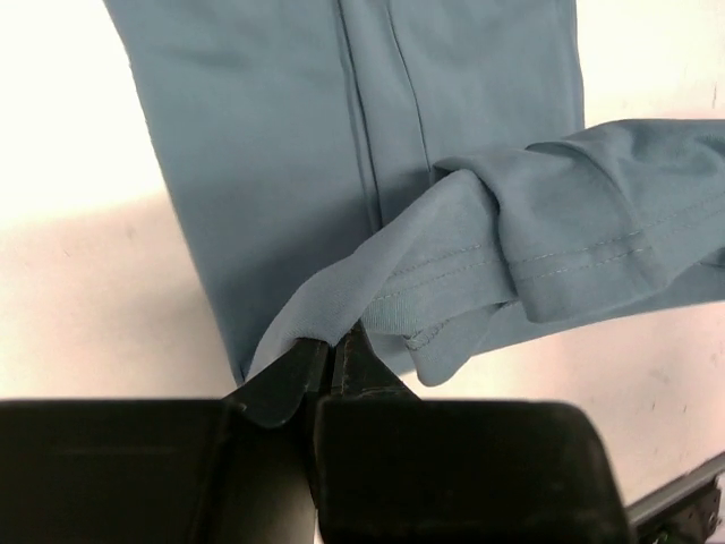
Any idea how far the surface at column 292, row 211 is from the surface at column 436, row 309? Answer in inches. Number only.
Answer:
3.9
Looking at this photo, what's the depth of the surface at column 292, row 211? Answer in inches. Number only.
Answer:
9.1
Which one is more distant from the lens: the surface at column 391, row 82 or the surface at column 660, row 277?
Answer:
surface at column 391, row 82
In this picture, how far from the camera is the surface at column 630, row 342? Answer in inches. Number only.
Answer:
14.5
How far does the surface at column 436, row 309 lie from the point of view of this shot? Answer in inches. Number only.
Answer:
6.6
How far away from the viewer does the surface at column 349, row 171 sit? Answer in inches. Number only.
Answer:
9.4
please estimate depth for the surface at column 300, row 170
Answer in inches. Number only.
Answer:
9.0
